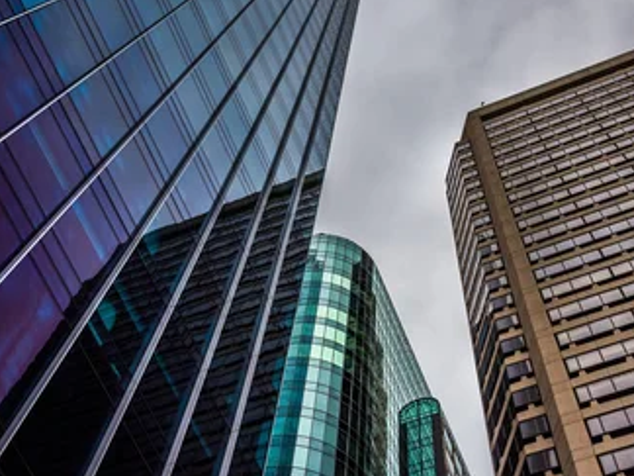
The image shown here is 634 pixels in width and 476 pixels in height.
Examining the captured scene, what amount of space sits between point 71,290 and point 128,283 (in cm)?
250

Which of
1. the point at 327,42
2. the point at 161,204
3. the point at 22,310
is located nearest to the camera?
the point at 22,310

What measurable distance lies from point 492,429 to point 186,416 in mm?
40153

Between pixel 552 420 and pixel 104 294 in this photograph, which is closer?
pixel 104 294

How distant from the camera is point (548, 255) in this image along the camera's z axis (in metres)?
61.8

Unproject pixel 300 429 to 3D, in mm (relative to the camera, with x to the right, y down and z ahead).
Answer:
(-1132, 12999, 56137)

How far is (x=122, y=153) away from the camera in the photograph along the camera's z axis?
71.0ft

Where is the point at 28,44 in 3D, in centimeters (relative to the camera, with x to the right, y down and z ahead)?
(-642, -430, 1874)

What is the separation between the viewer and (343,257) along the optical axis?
7870 centimetres

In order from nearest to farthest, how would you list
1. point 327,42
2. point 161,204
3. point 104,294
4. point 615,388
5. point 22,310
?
point 22,310 → point 104,294 → point 161,204 → point 615,388 → point 327,42

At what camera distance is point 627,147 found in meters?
72.5

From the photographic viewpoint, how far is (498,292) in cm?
6135

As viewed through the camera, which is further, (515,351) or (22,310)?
(515,351)

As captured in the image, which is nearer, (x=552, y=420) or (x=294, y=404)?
(x=552, y=420)

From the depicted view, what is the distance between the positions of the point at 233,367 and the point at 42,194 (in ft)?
34.1

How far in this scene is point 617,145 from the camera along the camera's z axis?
7367 cm

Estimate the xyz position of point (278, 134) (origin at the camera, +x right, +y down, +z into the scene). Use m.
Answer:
(-1.70, -4.59, 37.32)

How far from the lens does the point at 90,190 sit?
65.2 feet

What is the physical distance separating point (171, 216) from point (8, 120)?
7178mm

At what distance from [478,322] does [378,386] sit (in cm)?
1061

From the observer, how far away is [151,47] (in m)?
25.2

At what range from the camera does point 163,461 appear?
65.4ft

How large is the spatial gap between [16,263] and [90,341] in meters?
2.77
